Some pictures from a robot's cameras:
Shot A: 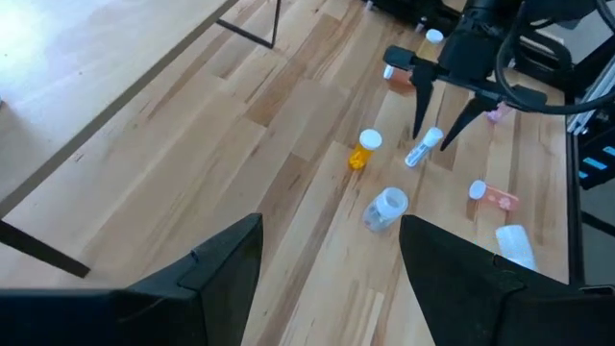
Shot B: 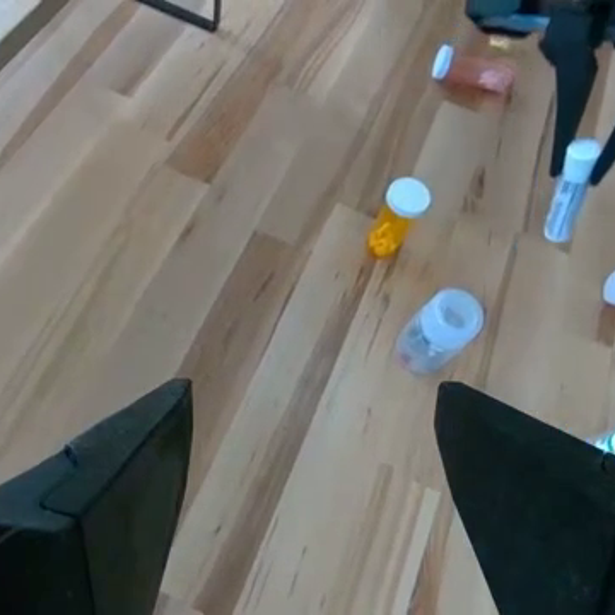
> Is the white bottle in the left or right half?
right
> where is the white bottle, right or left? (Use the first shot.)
right
